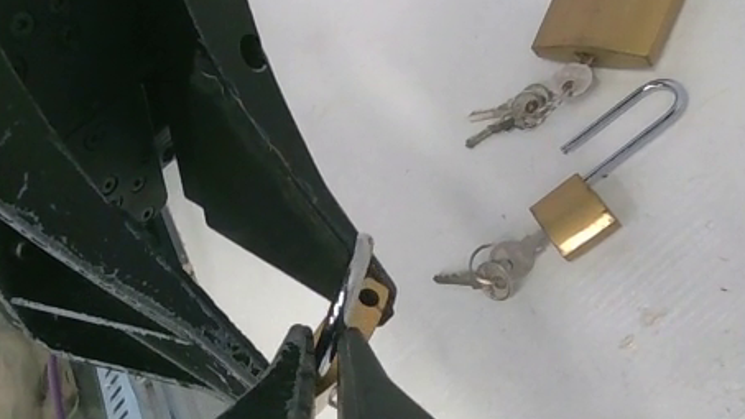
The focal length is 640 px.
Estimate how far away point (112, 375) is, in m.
0.48
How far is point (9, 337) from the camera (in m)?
0.95
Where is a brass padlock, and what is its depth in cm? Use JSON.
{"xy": [614, 10], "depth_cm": 27.9}
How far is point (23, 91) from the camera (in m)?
0.12
